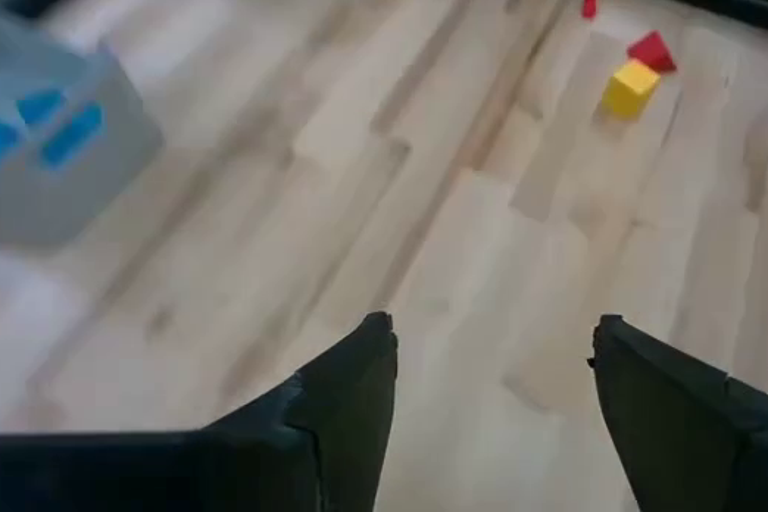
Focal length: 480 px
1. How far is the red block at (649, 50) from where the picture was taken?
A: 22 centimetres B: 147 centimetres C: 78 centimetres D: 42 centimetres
D
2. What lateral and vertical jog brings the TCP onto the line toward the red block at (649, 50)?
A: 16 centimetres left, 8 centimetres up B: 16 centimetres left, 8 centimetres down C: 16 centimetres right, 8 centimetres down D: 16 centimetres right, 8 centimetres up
D
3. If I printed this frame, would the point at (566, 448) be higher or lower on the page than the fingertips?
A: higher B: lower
B
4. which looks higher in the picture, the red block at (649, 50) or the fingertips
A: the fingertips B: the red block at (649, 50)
B
